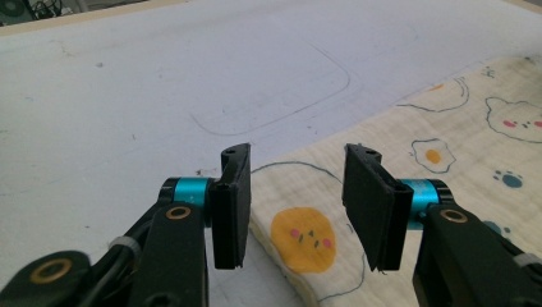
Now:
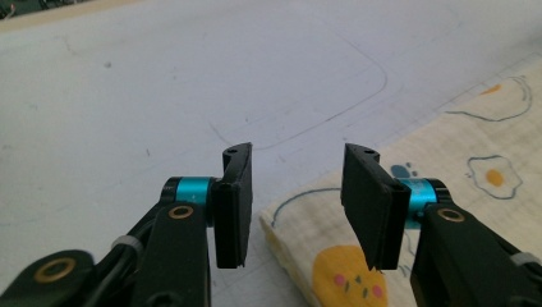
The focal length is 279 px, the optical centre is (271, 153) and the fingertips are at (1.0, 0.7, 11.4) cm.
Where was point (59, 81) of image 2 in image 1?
[54, 77]
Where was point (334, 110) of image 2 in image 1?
[301, 104]
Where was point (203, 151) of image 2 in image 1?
[184, 136]
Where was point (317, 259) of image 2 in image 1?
[276, 216]
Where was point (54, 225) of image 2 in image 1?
[46, 196]
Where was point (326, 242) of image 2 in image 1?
[285, 204]
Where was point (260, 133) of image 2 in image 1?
[235, 122]
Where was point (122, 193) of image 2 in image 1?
[108, 170]
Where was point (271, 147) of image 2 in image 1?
[244, 133]
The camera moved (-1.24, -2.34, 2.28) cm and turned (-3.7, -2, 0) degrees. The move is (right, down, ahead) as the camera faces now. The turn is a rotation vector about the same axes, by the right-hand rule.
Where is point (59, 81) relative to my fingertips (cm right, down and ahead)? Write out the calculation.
Match in image 1: (54, 77)
Lens distortion: small
Corrected for the turn = (54, 77) rotated by (3.7, 2, 0) degrees = (65, 60)
Shift in y = 60 - 81 = -21 px
Pixels from centre = 60 - 153 = -93 px
Depth = (focal length * move down - pixels from centre * move ahead) / shift = (279 * (-2.34) - (-93) * 2.28) / (-21) = (-652.86 - (-212.04)) / (-21) = -440.82 / (-21) = 21.0 cm
Right of the camera: about -16.2 cm
Down from the camera: about -5.5 cm
From the fingertips = (right, down, depth) - fingertips = (-16.2, -5.5, 21.0) - (1.0, 0.7, 11.4) = (-17.2, -6.2, 9.6) cm
Between the fingers? no
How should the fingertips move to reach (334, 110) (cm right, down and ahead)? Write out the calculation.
Match in image 1: (301, 104)
Lens distortion: small
Corrected for the turn = (301, 104) rotated by (3.7, 2, 0) degrees = (311, 85)
Shift in y = 85 - 110 = -25 px
Pixels from centre = 85 - 153 = -68 px
Depth = (focal length * move down - pixels from centre * move ahead) / shift = (279 * (-2.34) - (-68) * 2.28) / (-25) = (-652.86 - (-155.04)) / (-25) = -497.82 / (-25) = 19.9 cm
Right of the camera = (x - centre x) * depth / focal length = (334 - 271) * 19.9 / 279 = 4.5 cm
Down from the camera = (y - centre y) * depth / focal length = (110 - 153) * 19.9 / 279 = -3.1 cm
From the fingertips = (right, down, depth) - fingertips = (4.5, -3.1, 19.9) - (1.0, 0.7, 11.4) = (3.5, -3.8, 8.5) cm
Between the fingers? no
